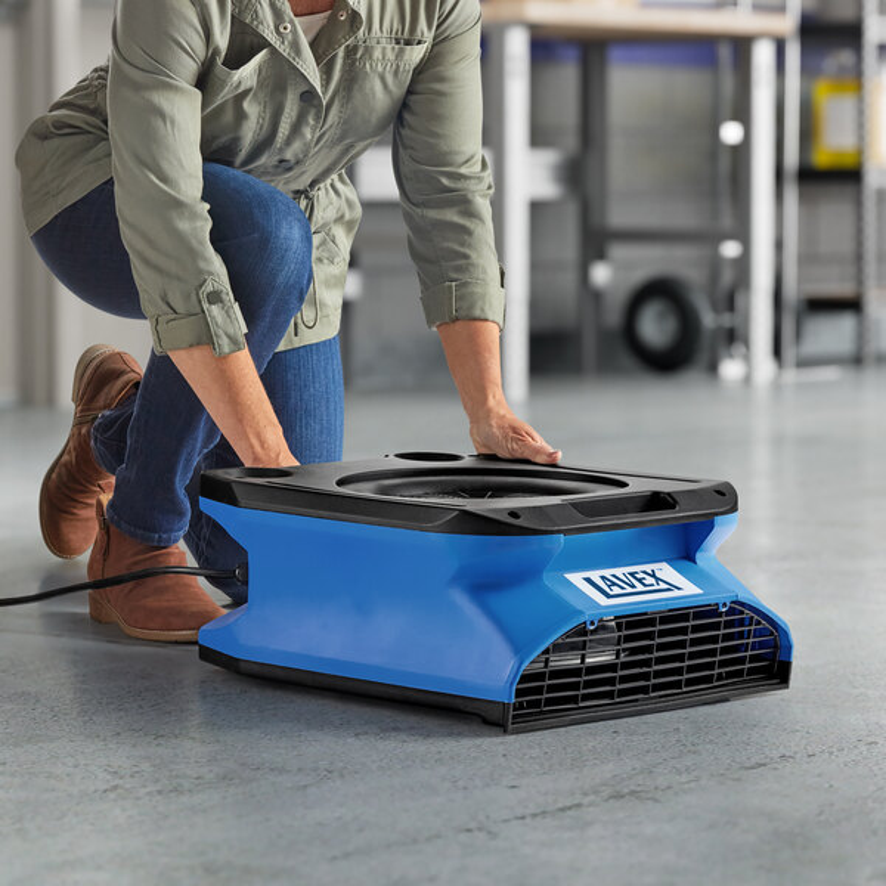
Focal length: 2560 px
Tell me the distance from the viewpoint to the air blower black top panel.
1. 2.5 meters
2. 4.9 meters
1
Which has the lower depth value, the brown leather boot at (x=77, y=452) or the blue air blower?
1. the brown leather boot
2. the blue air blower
2
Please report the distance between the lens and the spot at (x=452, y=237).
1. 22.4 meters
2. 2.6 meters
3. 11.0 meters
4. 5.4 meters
2
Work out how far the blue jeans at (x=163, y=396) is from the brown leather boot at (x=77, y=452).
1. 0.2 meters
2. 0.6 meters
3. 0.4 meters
3
